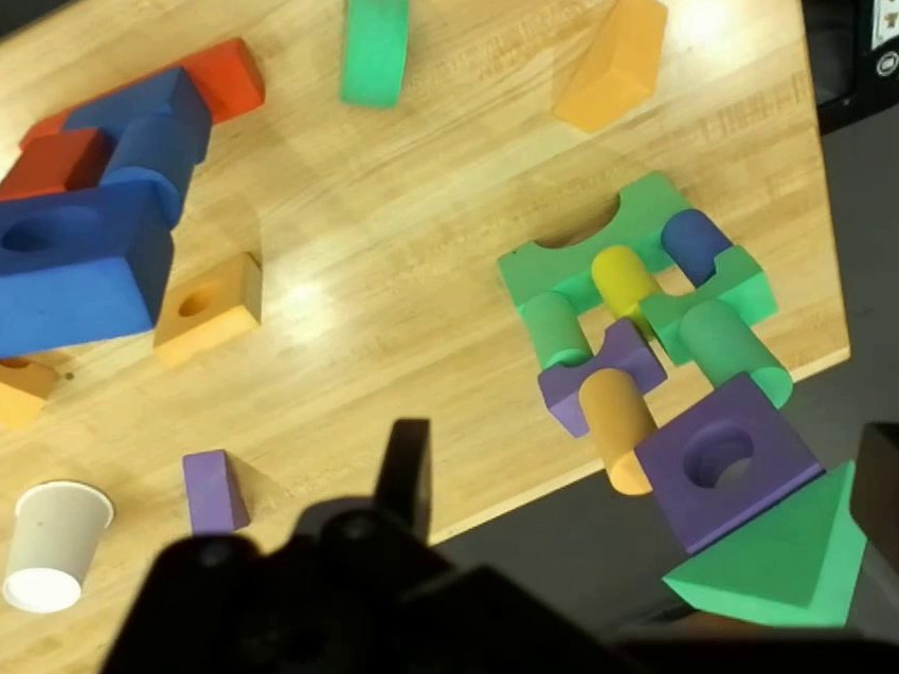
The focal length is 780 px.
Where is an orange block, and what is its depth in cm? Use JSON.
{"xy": [612, 85], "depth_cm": 53.8}
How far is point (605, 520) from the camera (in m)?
2.415
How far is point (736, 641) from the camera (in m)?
0.093
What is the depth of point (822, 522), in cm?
34.0
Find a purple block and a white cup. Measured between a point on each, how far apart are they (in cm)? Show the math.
Purple block: pixel (730, 429), depth ≈ 39.6 cm
White cup: pixel (66, 510), depth ≈ 67.2 cm
Gap across the image ≈ 50.2 cm
Depth gap = 67.2 - 39.6 = 27.6 cm
Straight-line distance = sqrt(gap across the image^2 + depth gap^2) = sqrt(50.2^2 + 27.6^2) = 57.3 cm
